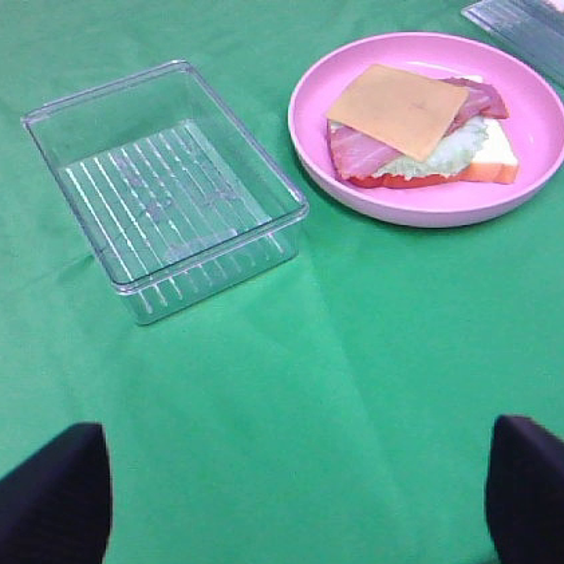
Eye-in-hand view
How should the jaws travel relative to themselves to get to the sandwich at column 403, row 127 (cm)? Format: JSON Use signs: + is right and down and forward.
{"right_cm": 8.5, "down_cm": -1.2, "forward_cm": 39.9}
